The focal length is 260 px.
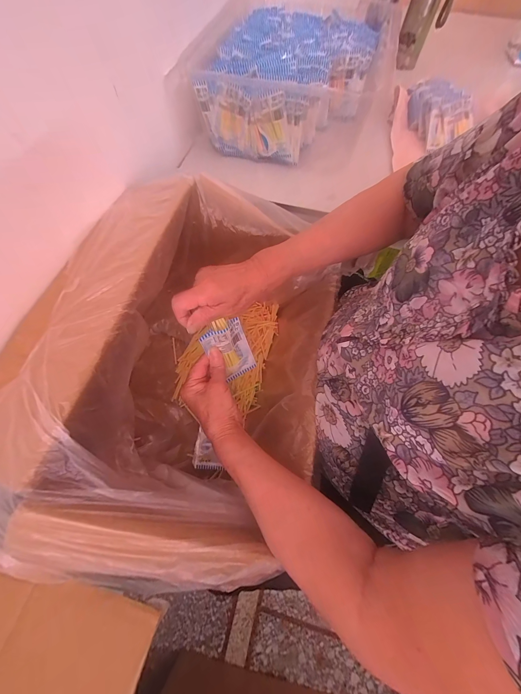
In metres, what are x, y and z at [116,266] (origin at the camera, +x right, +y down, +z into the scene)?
(-0.161, -0.090, 0.291)

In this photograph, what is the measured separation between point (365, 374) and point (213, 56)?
0.641 m

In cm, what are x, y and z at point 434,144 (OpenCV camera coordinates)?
(35.6, -41.5, 53.6)

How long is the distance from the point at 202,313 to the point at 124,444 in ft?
0.626

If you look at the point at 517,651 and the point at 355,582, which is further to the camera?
the point at 355,582

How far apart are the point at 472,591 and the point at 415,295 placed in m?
0.202

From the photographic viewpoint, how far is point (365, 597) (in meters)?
0.193

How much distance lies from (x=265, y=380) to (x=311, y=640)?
76.5cm

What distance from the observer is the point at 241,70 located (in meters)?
0.473

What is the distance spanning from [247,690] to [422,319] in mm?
1099

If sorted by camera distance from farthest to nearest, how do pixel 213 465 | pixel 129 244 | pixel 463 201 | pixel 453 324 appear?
pixel 213 465 → pixel 129 244 → pixel 463 201 → pixel 453 324

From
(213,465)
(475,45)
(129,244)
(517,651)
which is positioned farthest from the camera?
(475,45)

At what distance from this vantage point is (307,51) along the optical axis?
522mm

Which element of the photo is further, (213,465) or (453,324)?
(213,465)

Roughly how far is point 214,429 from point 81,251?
10.81 inches

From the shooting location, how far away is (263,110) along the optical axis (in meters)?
0.444

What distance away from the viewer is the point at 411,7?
0.632 meters

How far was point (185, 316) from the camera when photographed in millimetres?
323

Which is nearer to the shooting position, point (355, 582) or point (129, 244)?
point (355, 582)

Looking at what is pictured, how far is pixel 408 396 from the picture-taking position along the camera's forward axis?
20.0cm

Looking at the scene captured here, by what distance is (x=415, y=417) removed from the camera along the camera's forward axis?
7.59 inches

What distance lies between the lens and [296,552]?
23.5cm

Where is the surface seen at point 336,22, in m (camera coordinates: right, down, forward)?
(0.165, -0.705, 0.568)
